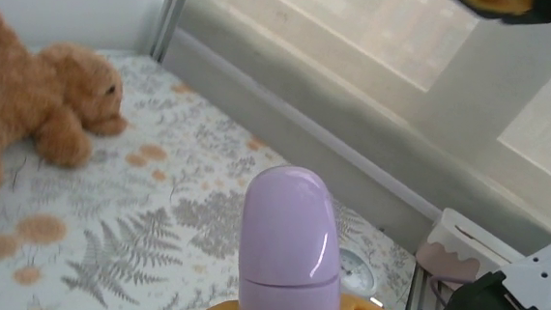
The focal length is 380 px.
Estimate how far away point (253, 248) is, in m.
0.07
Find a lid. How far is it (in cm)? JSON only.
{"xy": [288, 232], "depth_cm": 7.1}
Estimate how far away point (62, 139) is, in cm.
43.4
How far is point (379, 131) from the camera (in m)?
0.79
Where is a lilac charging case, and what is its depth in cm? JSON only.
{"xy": [288, 290], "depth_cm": 6.8}
